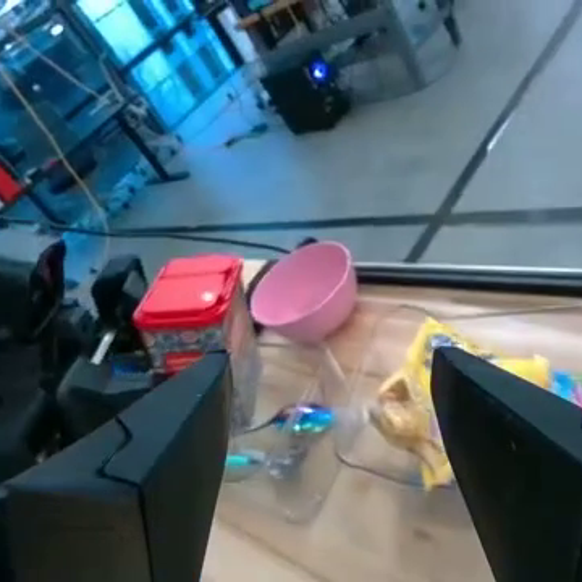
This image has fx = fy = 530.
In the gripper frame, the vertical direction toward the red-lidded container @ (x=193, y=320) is down.
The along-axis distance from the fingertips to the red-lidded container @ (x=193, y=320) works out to 6 in.
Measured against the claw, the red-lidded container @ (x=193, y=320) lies left.
